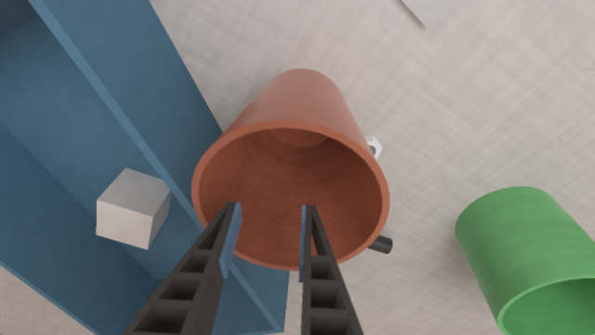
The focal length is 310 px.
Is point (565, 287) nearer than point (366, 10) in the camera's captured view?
No

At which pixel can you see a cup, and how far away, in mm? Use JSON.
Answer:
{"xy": [294, 173], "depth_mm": 204}

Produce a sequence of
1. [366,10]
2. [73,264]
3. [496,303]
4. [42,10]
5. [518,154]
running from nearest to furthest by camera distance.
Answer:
[42,10] < [366,10] < [496,303] < [518,154] < [73,264]

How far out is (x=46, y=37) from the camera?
192 mm

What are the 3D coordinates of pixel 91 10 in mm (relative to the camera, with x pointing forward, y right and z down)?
(135, -90, -69)

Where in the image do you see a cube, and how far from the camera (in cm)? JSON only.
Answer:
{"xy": [133, 208], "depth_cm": 22.1}

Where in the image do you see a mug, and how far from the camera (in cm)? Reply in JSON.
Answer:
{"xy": [527, 258], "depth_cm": 19.3}

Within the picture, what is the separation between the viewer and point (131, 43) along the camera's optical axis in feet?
0.508

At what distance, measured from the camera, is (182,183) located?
6.52 inches

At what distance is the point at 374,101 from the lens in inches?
8.09

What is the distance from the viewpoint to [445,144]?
22.0 cm

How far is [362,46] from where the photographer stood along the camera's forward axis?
18.6 centimetres

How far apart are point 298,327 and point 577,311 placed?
26.8cm

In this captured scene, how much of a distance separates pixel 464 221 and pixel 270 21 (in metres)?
0.210

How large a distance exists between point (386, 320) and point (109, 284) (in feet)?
0.956

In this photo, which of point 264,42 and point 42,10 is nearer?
point 42,10

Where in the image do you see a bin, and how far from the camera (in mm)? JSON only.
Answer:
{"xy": [92, 149], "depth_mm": 239}

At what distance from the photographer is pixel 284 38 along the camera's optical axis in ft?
0.611

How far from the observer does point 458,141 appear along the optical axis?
21.8 cm

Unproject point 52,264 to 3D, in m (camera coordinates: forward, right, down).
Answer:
(0.239, -0.190, 0.075)

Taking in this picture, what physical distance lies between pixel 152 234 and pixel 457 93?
24.0 cm
